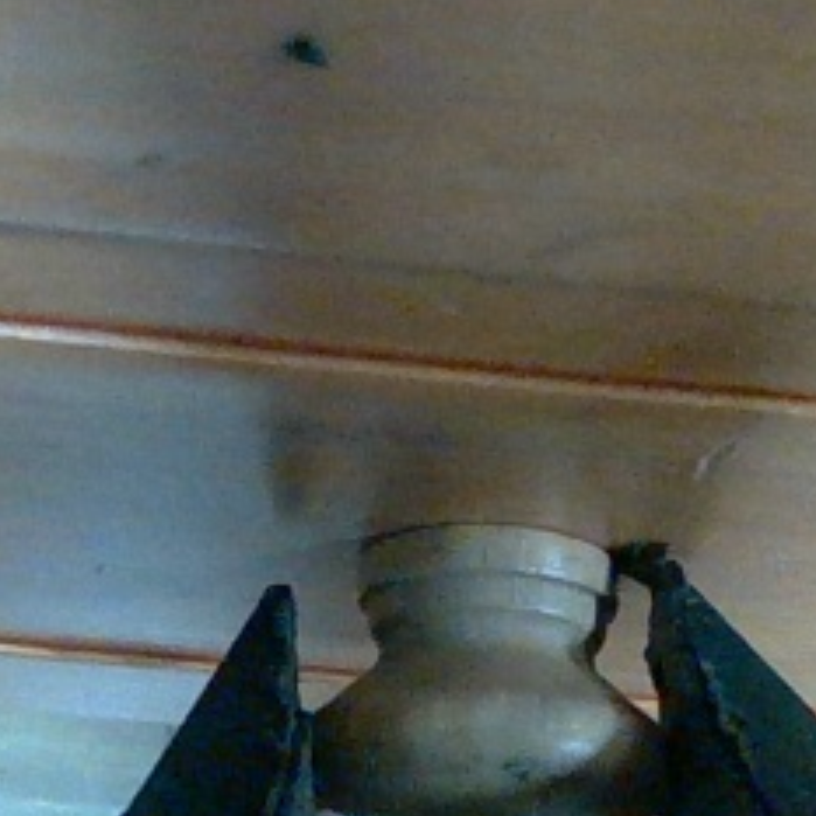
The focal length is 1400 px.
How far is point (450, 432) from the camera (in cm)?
8.0
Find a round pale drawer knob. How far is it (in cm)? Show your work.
Pixel: (492, 709)
Edge pixels: (337, 695), (625, 695)
Size in pixels = 625 − 337 = 288 px
True size ≈ 1.9 cm
Distance from the camera = focal length × true size / size in pixels = 1400 × 1.9 / 288 = 9.2 cm
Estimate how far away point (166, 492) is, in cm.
9.1
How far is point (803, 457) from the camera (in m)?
0.080
